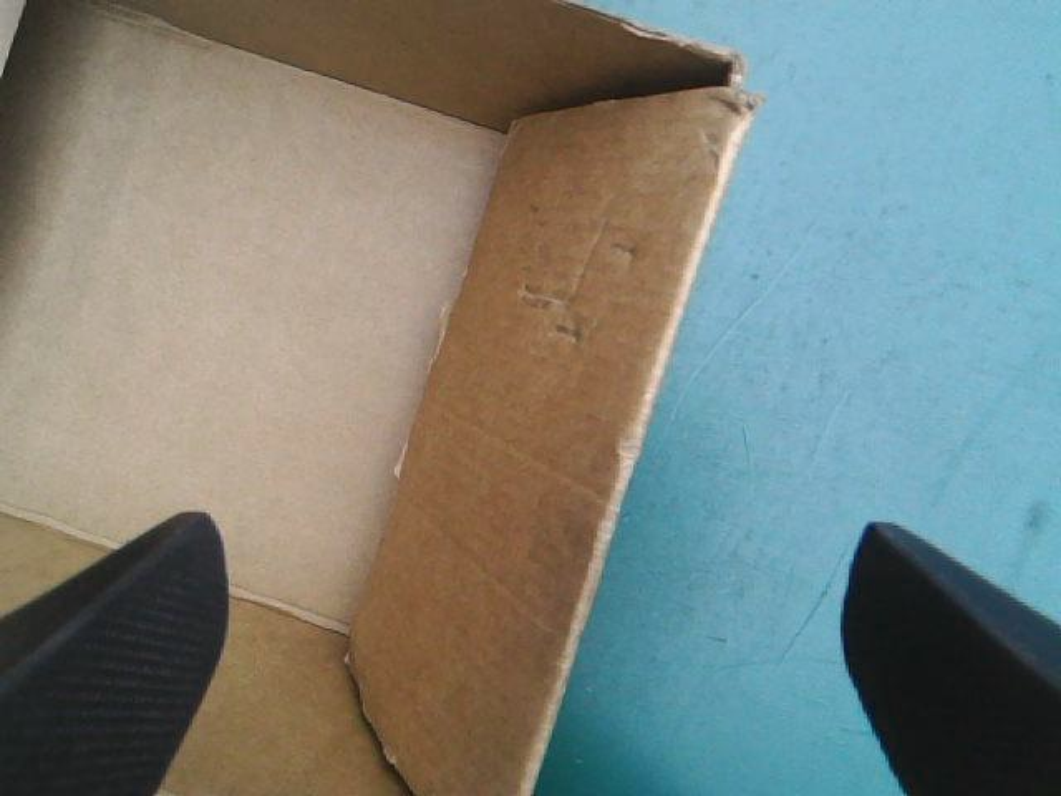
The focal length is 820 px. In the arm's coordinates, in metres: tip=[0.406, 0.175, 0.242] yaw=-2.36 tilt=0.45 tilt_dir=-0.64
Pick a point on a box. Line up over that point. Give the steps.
Box: pixel (348, 264)
Spot straight below the gripper: (551, 528)
Error right in the image: about -0.074 m
Error up in the image: about 0.076 m
Image right, in the arm's axes = (cos(yaw), sin(yaw)) = (cos(-2.36), sin(-2.36)) = (-0.710, -0.704)
Image up, in the arm's axes = (-sin(yaw), cos(yaw)) = (0.704, -0.710)
Move = error right * image right + error up * image up = -0.074 * (-0.710, -0.704) + 0.076 * (0.704, -0.710) = (0.106, -0.002) m
Goal = tip + move = (0.406, 0.175) + (0.106, -0.002) = (0.512, 0.173) m
Distance to move = sqrt(0.106^2 + (-0.002)^2) = 0.106 m
Lined up before moving (within 0.02 m)? 0.106 >= 0.02, so no
